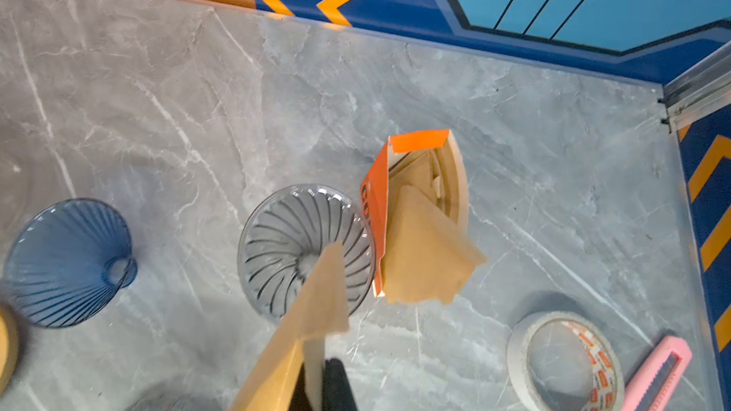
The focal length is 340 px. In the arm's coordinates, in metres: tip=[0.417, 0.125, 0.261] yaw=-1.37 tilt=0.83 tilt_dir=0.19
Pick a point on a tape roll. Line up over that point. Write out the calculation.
Tape roll: at (565, 372)
Spot straight below the gripper: (321, 337)
Error right in the image: about 0.233 m
Error up in the image: about -0.032 m
Image right, in the arm's axes = (cos(yaw), sin(yaw)) = (cos(-1.37), sin(-1.37)) = (0.199, -0.980)
Image up, in the arm's axes = (-sin(yaw), cos(yaw)) = (0.980, 0.199)
Move = error right * image right + error up * image up = 0.233 * (0.199, -0.980) + (-0.032) * (0.980, 0.199) = (0.015, -0.235) m
New position = tip + move = (0.417, 0.125) + (0.015, -0.235) = (0.432, -0.110) m
Distance to move = sqrt(0.015^2 + (-0.235)^2) = 0.235 m
Already lined up (within 0.02 m)? 0.235 >= 0.02, so no
